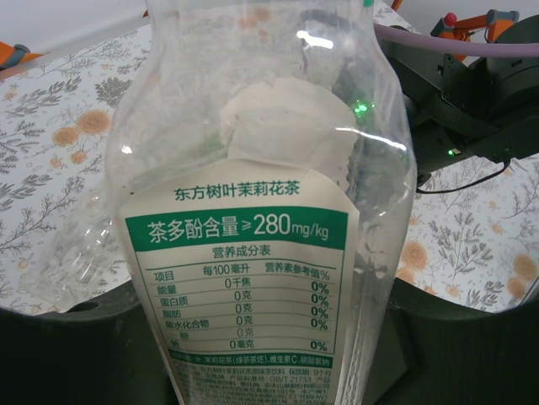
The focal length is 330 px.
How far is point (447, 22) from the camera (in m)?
0.683
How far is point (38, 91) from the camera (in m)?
0.461
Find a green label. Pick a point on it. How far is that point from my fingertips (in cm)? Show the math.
Where the fingertips would meet: at (269, 245), depth ~ 14.9 cm
Green label: at (307, 225), depth ~ 6.1 cm
Forward = object depth - fingertip depth = 6.1 - 14.9 = -8.8 cm
Right of the fingertips ~ 0.6 cm
Down from the fingertips ~ -1.5 cm
Distance = sqrt(forward**2 + right**2 + down**2) = sqrt((-8.8)**2 + 0.6**2 + (-1.5)**2) = 8.9 cm
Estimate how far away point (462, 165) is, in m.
0.545
